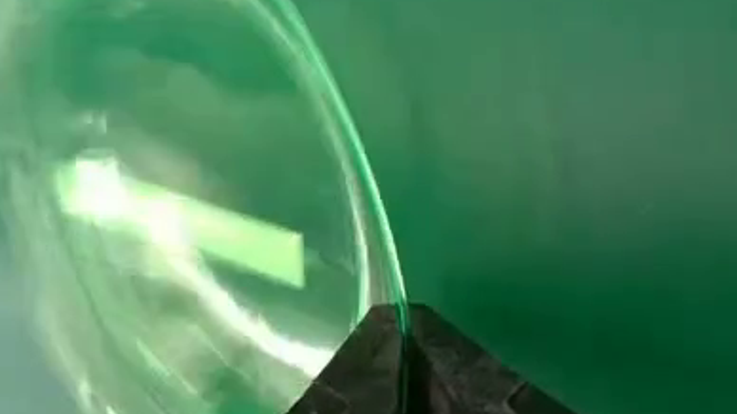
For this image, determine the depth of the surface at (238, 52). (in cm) The surface at (238, 52) sits about 14.2 centimeters away.
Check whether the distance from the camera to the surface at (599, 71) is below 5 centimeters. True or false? False
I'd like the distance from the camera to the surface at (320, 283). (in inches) Its depth is about 5.2 inches.
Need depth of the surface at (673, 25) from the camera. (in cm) Somewhere near 8.3 centimeters.
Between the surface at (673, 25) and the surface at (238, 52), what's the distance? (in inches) Straight line: 3.7 inches.
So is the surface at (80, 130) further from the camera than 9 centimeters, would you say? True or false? True
